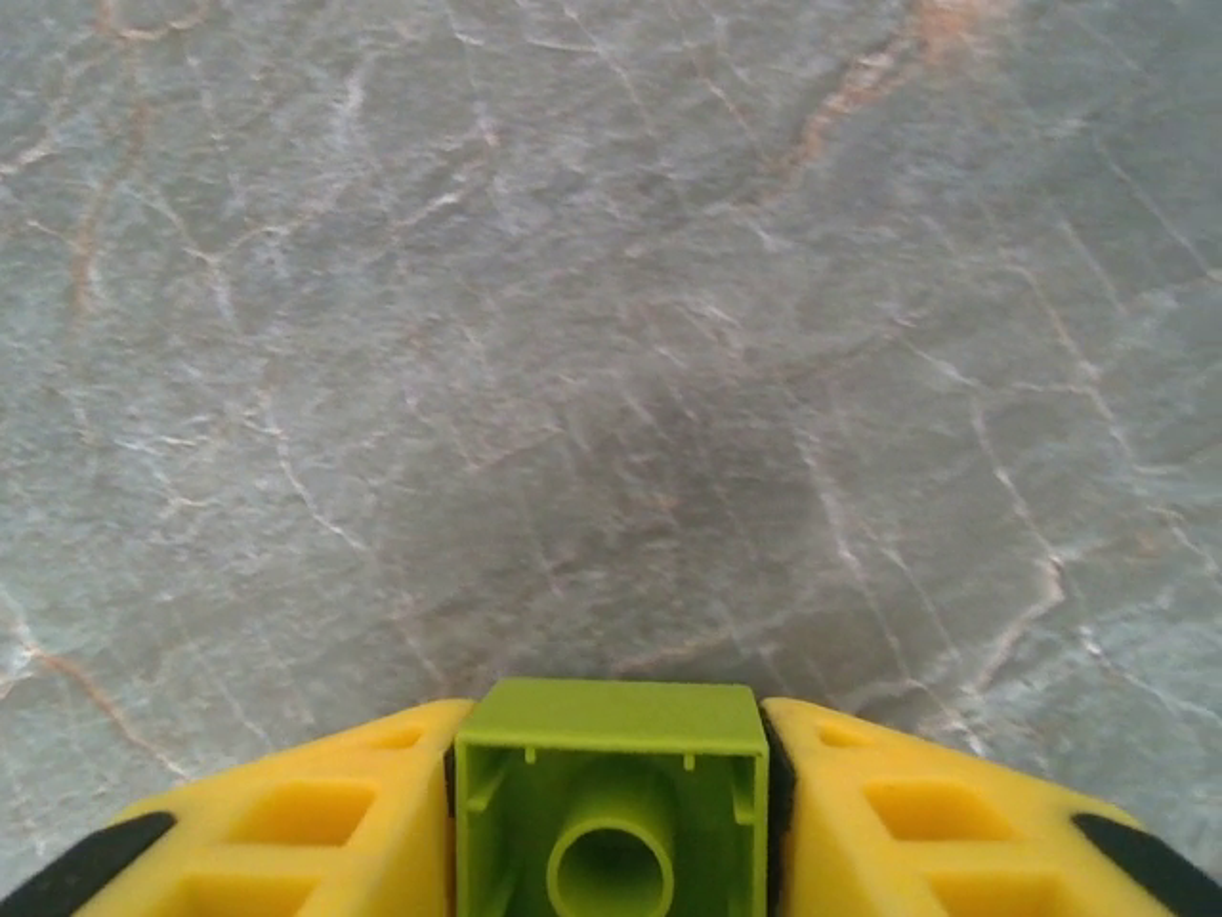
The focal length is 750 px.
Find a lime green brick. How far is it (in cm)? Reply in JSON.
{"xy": [613, 797], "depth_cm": 7.6}
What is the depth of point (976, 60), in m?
0.09
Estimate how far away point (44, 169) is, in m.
0.10
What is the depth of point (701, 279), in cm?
9.6
